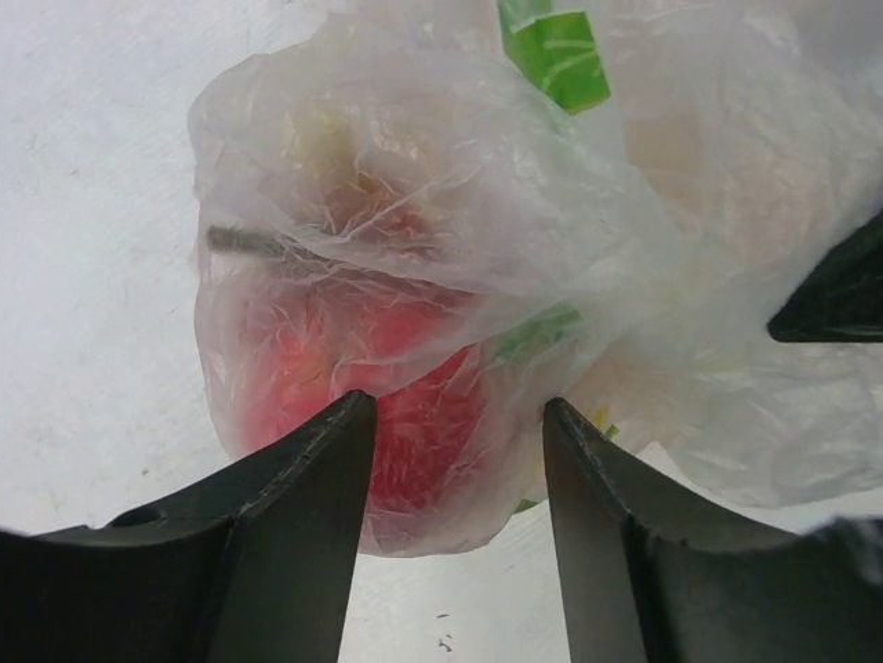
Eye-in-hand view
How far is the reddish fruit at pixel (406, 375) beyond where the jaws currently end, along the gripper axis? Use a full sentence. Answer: Along the gripper's pointing direction, the reddish fruit at pixel (406, 375) lies ahead of the fingertips by 13 mm.
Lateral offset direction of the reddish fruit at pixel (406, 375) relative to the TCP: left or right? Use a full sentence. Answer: The reddish fruit at pixel (406, 375) is positioned to the gripper's left.
